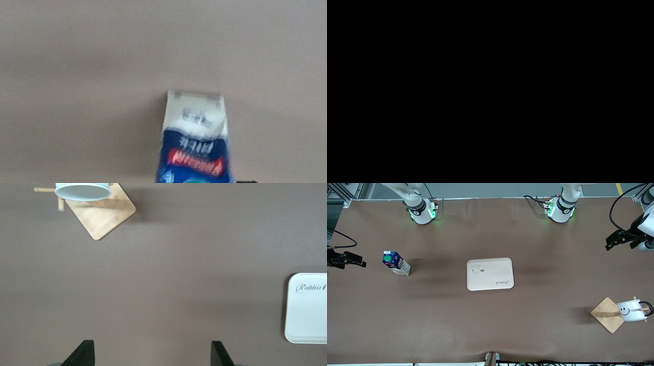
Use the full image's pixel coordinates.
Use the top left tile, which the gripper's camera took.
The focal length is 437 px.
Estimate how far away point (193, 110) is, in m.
0.538
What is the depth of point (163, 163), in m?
0.429
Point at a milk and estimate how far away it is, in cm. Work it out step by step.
Pixel: (196, 171)
Opposite edges: (158, 169), (231, 173)
Apparent span = √((231 − 158)² + (173 − 169)²) = 73 px
Physical span ≈ 7.1 cm
Depth = focal length × physical span ÷ apparent span = 437 × 7.1 ÷ 73 = 42.5 cm
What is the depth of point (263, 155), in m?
0.601
